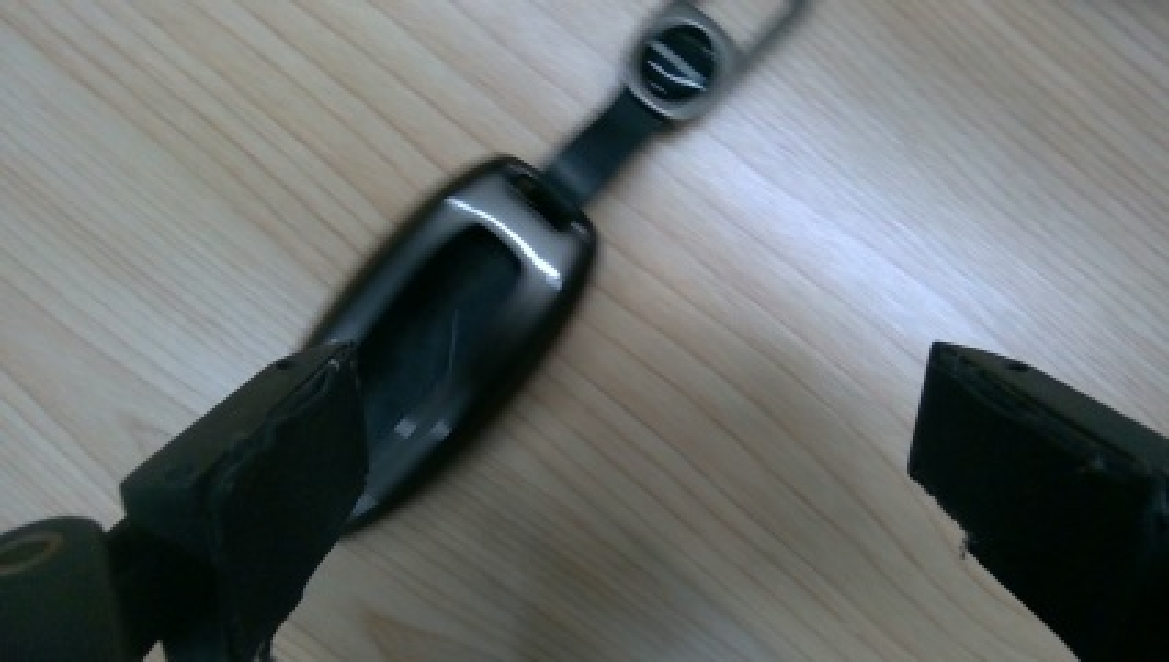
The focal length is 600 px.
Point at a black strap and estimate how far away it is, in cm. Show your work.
Location: (591, 158)
Edges: (584, 127), (620, 165)
Size in the image = sqrt((620 - 584)^2 + (165 - 127)^2) = 52 px
Real size ≈ 1.1 cm
Depth = focal length * real size / size in the image = 600 * 1.1 / 52 = 12.7 cm
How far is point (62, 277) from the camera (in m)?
0.139
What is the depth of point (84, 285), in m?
0.138
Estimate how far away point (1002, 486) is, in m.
0.074
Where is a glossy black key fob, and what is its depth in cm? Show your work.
Location: (453, 310)
Edges: (363, 272), (502, 402)
Size in the image = sqrt((502 - 363)^2 + (402 - 272)^2) = 190 px
Real size ≈ 3.9 cm
Depth = focal length * real size / size in the image = 600 * 3.9 / 190 = 12.3 cm
